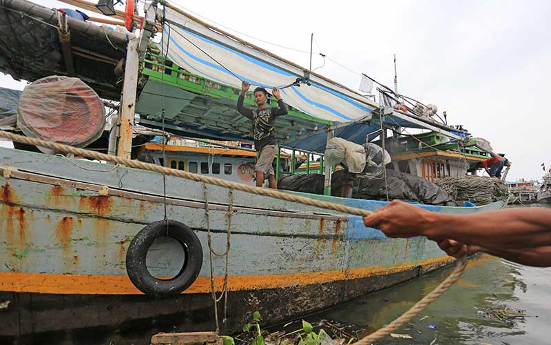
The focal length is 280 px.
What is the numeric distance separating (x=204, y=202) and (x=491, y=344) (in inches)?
160

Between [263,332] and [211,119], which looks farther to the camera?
[211,119]

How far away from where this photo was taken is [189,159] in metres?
9.21

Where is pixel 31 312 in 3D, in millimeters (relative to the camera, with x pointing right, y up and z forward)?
(-2338, -1336, 2727)

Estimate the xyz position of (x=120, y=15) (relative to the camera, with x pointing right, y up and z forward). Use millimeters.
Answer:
(-3192, 3220, 5852)

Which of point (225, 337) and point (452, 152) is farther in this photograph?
point (452, 152)

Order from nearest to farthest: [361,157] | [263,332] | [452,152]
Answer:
1. [263,332]
2. [361,157]
3. [452,152]

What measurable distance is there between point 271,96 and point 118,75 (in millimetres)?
2881

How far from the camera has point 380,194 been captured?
6219 mm

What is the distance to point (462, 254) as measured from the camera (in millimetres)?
1326

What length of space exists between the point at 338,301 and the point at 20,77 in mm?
6834

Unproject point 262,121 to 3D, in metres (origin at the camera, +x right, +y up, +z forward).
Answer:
(-0.21, 0.85, 4.71)

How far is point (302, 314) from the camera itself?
4.23 meters

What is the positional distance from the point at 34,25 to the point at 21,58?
1053mm

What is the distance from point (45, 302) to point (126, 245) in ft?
2.80

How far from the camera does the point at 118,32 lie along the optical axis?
4.21 m

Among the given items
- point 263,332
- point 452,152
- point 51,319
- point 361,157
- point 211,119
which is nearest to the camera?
point 51,319

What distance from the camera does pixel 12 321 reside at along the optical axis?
2664 millimetres

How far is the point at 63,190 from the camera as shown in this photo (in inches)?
109

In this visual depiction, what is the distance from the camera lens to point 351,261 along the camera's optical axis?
4.70 metres

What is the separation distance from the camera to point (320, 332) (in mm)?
3178

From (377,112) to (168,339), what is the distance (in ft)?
18.0
